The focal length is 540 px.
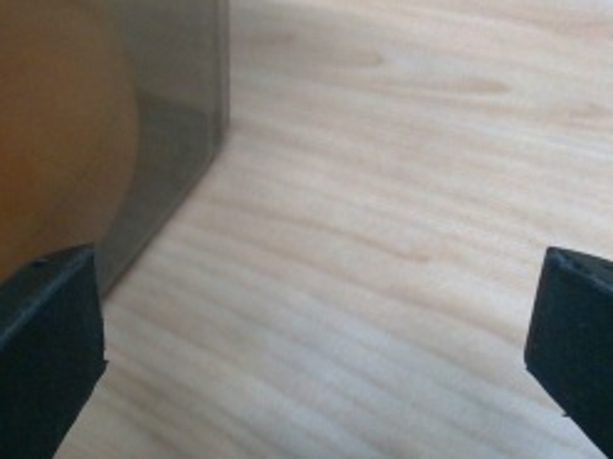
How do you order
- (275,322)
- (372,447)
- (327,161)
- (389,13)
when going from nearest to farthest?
(372,447), (275,322), (327,161), (389,13)

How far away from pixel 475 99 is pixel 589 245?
0.242ft

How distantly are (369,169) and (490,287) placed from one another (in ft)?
0.188

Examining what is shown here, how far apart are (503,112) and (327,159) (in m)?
0.070

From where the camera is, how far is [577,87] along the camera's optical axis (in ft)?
0.712

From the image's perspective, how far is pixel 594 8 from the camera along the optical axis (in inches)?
10.13

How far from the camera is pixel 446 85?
8.60 inches

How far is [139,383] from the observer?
0.438 ft

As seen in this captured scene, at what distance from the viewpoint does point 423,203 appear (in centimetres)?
17.6

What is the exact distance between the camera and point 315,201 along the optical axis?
176 mm

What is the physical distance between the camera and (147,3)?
0.432 feet

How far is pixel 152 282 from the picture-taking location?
15.4 centimetres

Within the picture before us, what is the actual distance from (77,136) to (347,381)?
8.8cm

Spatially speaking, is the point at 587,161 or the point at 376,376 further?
the point at 587,161

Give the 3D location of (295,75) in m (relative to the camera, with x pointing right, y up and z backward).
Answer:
(-0.005, 0.063, -0.223)

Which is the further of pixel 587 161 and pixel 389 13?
pixel 389 13

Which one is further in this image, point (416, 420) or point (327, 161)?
point (327, 161)

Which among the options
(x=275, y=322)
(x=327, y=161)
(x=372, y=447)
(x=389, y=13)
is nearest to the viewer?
(x=372, y=447)

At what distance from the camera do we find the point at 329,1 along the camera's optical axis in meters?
0.264

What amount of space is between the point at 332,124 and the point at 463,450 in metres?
0.122

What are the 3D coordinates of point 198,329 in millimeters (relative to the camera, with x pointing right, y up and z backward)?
(-30, -27, -144)

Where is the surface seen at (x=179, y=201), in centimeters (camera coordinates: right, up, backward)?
(-4.2, 0.9, -17.4)

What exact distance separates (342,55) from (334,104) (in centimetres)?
3.5
